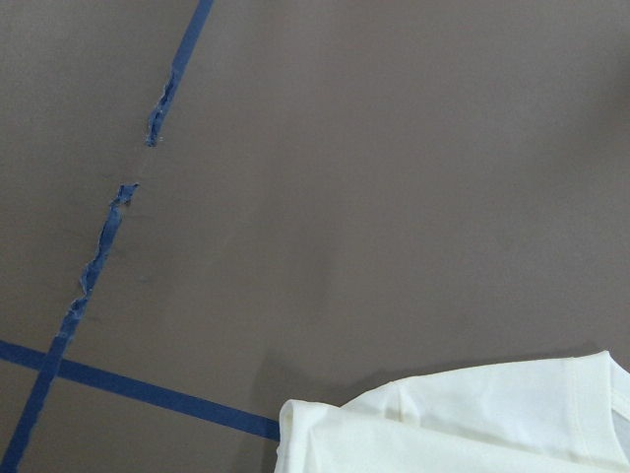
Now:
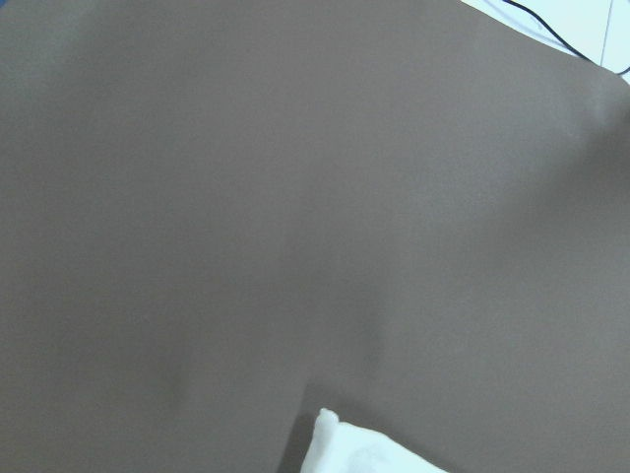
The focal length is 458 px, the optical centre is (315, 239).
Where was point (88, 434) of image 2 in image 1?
[348, 287]
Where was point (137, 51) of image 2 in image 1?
[301, 39]
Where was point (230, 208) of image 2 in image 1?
[394, 136]
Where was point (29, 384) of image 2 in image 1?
[306, 264]
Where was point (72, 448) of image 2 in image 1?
[341, 296]
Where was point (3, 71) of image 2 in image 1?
[224, 74]
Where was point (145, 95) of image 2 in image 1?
[316, 69]
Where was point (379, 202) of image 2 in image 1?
[495, 111]
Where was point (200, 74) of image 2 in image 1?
[347, 45]
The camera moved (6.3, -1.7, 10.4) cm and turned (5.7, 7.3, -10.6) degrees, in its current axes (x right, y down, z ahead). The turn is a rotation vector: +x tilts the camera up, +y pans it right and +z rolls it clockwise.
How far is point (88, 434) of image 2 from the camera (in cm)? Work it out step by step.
Same point in image 1: (348, 287)
Lens distortion: small
Without the rotation = (348, 287) rotated by (-5.7, -7.3, 10.6) degrees = (276, 333)
Shift in x = 276 − 88 = 188 px
Pixels from centre = 276 − 315 = -39 px
Depth = (focal length × move right − pixels from centre × move ahead) / shift = (458 × 6.3 − (-39) × 10.4) / 188 = (2885.4 − (-405.6)) / 188 = 3291 / 188 = 17.5 cm
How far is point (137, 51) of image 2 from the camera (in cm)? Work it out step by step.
Same point in image 1: (301, 39)
Lens distortion: small
Without the rotation = (301, 39) rotated by (-5.7, -7.3, 10.6) degrees = (276, 85)
Shift in x = 276 − 137 = 139 px
Pixels from centre = 276 − 315 = -39 px
Depth = (focal length × move right − pixels from centre × move ahead) / shift = (458 × 6.3 − (-39) × 10.4) / 139 = (2885.4 − (-405.6)) / 139 = 3291 / 139 = 23.7 cm
